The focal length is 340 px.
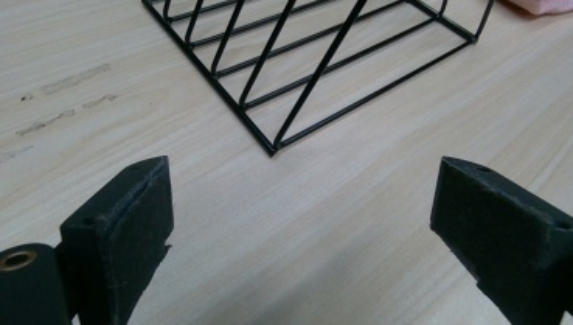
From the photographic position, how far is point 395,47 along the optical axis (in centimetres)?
24.5

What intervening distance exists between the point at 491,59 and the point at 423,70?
0.060 metres

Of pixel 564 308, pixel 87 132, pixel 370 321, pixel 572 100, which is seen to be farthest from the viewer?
pixel 572 100

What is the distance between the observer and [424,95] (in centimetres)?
22.0

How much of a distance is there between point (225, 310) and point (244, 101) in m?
0.107

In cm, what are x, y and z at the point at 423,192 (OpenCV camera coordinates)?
(7.1, 1.5, 17.9)

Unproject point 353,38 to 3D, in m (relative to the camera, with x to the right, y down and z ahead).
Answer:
(0.049, -0.091, 0.246)

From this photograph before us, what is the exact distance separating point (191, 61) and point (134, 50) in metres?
0.038

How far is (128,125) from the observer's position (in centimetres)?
17.9

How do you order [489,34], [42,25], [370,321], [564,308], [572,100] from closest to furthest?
[564,308] → [370,321] → [42,25] → [572,100] → [489,34]

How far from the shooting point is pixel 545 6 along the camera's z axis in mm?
289

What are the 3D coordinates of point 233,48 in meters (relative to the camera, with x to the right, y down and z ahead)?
(-0.036, -0.076, 0.223)

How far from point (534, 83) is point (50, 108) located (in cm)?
31.3

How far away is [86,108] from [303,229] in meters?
0.137

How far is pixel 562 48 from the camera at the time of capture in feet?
0.885

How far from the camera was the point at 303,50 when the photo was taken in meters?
0.231

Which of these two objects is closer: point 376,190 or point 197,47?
point 376,190

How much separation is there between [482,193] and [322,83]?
0.486ft

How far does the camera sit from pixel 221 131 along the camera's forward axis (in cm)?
18.4

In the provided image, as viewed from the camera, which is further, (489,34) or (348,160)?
(489,34)

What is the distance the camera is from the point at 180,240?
148 millimetres

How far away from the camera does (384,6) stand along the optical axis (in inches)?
10.63

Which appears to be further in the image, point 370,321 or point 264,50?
point 264,50
